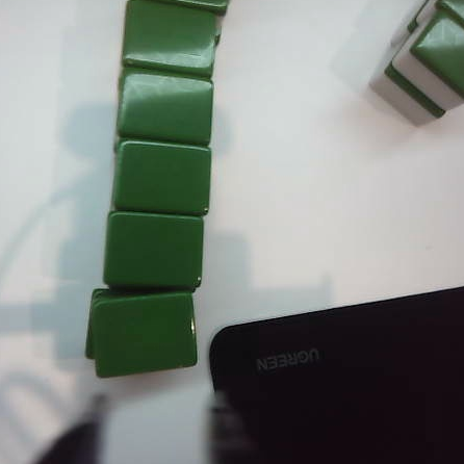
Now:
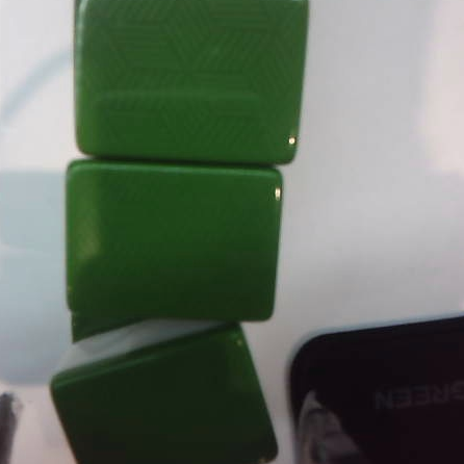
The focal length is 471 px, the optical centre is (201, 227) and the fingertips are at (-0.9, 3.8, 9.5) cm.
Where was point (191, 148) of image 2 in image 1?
[165, 206]
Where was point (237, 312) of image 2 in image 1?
[185, 280]
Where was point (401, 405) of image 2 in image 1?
[272, 367]
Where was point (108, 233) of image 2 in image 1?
[126, 243]
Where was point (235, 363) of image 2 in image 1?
[185, 306]
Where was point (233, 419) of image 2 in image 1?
[183, 336]
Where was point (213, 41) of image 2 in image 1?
[174, 163]
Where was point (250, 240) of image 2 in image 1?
[190, 247]
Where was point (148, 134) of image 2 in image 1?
[146, 199]
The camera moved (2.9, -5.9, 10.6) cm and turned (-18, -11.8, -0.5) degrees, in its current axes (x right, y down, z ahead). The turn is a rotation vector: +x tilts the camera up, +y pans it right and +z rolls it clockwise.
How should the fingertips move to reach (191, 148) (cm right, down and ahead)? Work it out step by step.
In image 1: (165, 206)
Lens distortion: small
Corrected for the turn = (165, 206) rotated by (18, 11.8, 0.5) degrees = (265, 49)
Shift in y = 49 − 148 = -99 px
Pixels from centre = 49 − 227 = -178 px
Depth = (focal length × move down − pixels from centre × move ahead) / shift = (471 × (-5.9) − (-178) × 10.6) / (-99) = (-2778.9 − (-1886.8)) / (-99) = -892.1 / (-99) = 9.0 cm
Right of the camera = (x − centre x) × depth / focal length = (191 − 201) × 9.0 / 471 = -0.2 cm
Down from the camera = (y − centre y) × depth / focal length = (148 − 227) × 9.0 / 471 = -1.5 cm
Offset = (right, down, depth) − fingertips = (-0.2, -1.5, 9.0) − (-0.9, 3.8, 9.5) = (0.7, -5.3, -0.5) cm
Is that point where the fingertips would close? no
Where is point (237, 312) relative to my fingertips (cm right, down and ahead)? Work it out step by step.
In image 1: (185, 280)
Lens distortion: small
Corrected for the turn = (185, 280) rotated by (18, 11.8, 0.5) degrees = (284, 130)
Shift in y = 130 − 312 = -182 px
Pixels from centre = 130 − 227 = -97 px
Depth = (focal length × move down − pixels from centre × move ahead) / shift = (471 × (-5.9) − (-97) × 10.6) / (-182) = (-2778.9 − (-1028.2)) / (-182) = -1750.7 / (-182) = 9.6 cm
Right of the camera = (x − centre x) × depth / focal length = (237 − 201) × 9.6 / 471 = 0.7 cm
Down from the camera = (y − centre y) × depth / focal length = (312 − 227) × 9.6 / 471 = 1.7 cm
Offset = (right, down, depth) − fingertips = (0.7, 1.7, 9.6) − (-0.9, 3.8, 9.5) = (1.6, -2.1, 0.1) cm
Is that point where the fingertips would close? maybe
